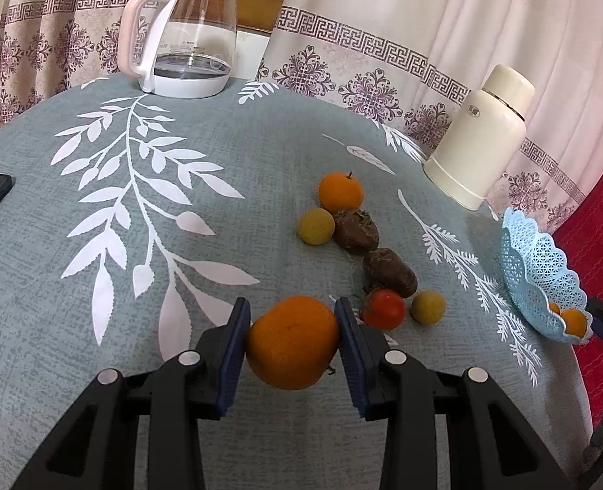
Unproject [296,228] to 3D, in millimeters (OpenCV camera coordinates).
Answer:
(-4, -13, 215)

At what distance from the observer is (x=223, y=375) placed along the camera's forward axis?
71 millimetres

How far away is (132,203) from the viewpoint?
0.562ft

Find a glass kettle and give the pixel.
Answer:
(186, 37)

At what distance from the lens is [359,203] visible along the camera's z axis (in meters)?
0.241

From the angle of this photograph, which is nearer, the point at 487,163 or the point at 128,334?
the point at 128,334

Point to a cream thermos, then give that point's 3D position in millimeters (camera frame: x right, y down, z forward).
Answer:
[481,138], at (277, -158, 339)

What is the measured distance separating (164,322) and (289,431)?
0.082 metres

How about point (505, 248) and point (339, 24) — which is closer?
point (505, 248)

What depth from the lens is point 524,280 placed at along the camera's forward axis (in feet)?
0.706

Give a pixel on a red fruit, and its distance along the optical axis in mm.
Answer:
(383,309), 163 mm

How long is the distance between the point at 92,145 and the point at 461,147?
19.01 inches

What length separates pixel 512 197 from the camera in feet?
2.240

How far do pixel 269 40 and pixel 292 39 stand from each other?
4.6cm

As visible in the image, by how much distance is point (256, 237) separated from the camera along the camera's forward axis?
19.3 cm

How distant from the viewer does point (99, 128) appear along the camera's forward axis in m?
0.212

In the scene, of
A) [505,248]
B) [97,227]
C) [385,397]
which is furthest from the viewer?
[505,248]

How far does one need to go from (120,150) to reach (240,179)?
0.119 m

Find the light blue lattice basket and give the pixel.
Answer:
[538, 275]

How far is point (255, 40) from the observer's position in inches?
18.67

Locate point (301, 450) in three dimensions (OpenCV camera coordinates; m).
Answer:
(0.001, 0.096, 0.105)
